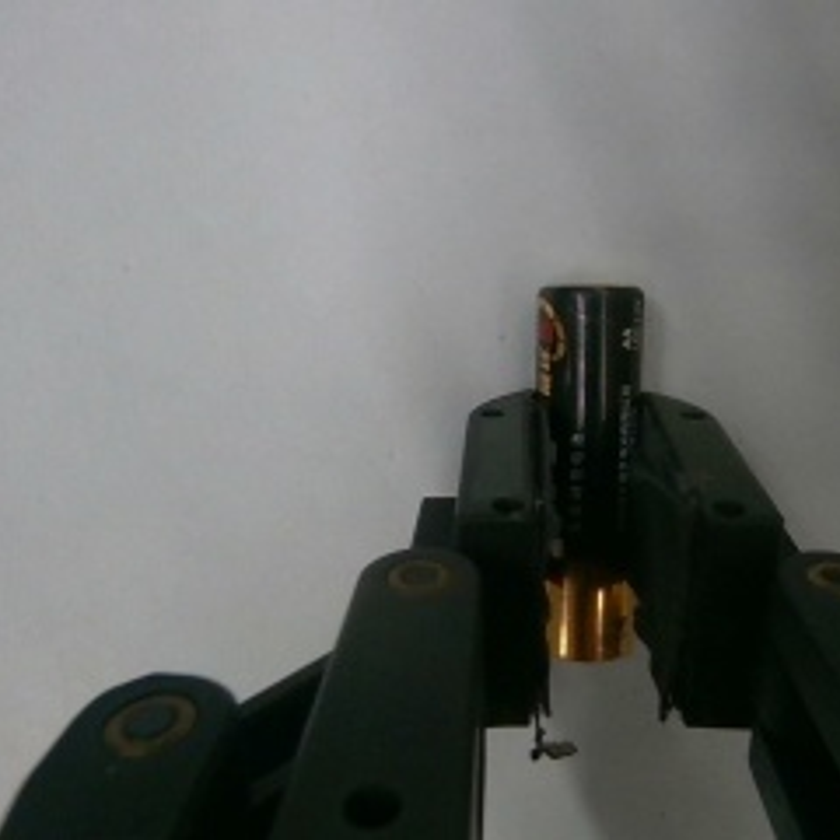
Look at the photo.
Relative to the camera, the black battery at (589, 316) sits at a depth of 8.6cm.
